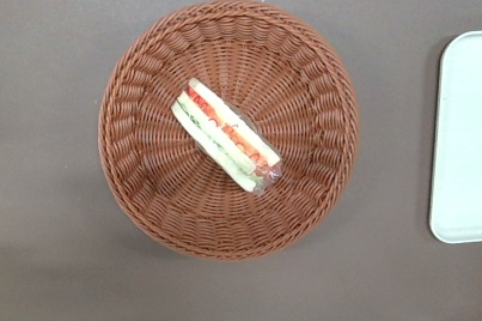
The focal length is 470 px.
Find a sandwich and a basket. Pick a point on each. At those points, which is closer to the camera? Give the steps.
Sandwich: at (225, 133), depth ≈ 48.7 cm
Basket: at (140, 186), depth ≈ 56.6 cm
Comparison: 48.7 < 56.6
Closer: sandwich
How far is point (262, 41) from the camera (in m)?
0.526
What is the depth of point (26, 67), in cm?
54.8
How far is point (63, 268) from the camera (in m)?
0.622
